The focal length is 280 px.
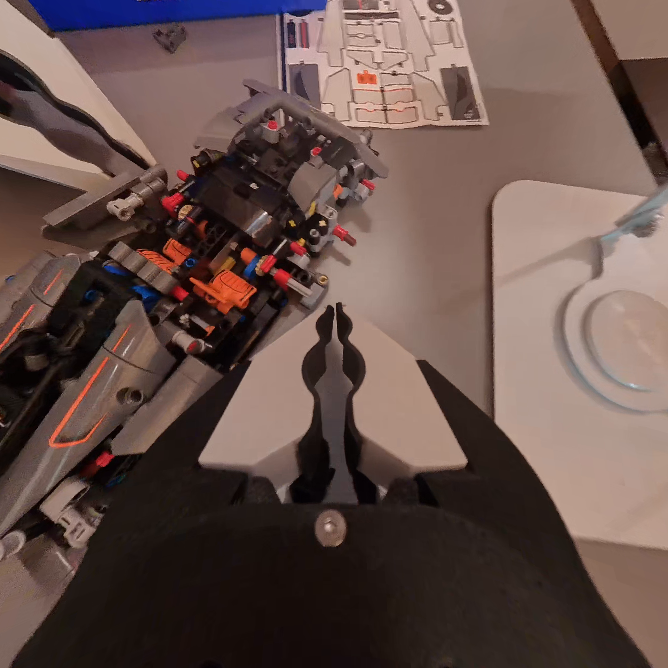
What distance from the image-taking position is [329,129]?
16.5 centimetres

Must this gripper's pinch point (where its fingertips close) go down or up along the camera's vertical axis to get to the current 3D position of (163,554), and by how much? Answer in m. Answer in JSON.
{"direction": "down", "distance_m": 0.051}

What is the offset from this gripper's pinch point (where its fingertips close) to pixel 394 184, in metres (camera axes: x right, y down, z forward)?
(0.043, -0.095, 0.052)

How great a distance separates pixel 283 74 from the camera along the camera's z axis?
22.2 cm

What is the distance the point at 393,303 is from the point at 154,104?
0.233 metres

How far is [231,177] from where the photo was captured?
0.508 ft

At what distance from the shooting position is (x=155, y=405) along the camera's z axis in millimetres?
116

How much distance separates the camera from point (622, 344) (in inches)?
6.70

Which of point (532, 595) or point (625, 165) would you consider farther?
point (625, 165)

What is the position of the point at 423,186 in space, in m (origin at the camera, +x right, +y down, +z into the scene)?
(0.066, -0.108, 0.206)

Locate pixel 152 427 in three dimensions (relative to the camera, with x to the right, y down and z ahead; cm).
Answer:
(-7.4, 3.8, 11.4)

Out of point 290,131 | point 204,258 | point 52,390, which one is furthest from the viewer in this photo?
point 290,131

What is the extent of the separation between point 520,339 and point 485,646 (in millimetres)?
175

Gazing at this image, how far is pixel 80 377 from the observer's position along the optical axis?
0.108 meters

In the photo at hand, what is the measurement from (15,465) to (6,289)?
7.8cm

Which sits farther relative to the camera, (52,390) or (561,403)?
(561,403)

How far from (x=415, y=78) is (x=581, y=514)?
1.068 feet

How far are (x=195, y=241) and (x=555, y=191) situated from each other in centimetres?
25.0

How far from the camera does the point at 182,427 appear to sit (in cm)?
7.1

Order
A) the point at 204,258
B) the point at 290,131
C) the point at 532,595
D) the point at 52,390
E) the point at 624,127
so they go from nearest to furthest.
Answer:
the point at 532,595, the point at 52,390, the point at 204,258, the point at 290,131, the point at 624,127

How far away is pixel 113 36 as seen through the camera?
0.736 feet

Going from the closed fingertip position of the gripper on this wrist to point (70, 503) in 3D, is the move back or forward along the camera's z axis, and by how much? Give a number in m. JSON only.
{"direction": "back", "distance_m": 0.037}

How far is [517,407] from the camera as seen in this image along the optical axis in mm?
167

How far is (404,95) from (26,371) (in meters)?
0.294

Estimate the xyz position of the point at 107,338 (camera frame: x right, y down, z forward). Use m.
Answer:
(-0.090, 0.002, 0.111)

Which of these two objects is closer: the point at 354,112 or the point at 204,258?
the point at 204,258

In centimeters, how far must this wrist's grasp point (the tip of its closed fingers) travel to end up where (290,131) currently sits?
11.5
